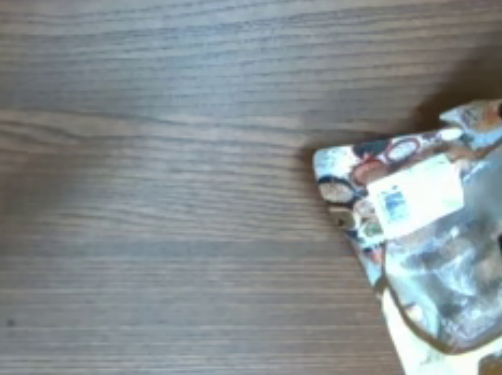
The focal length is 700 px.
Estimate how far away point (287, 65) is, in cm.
40.9
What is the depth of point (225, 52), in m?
0.399
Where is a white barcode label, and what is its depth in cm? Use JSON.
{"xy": [414, 197], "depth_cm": 39.8}
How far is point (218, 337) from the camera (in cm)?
41.3
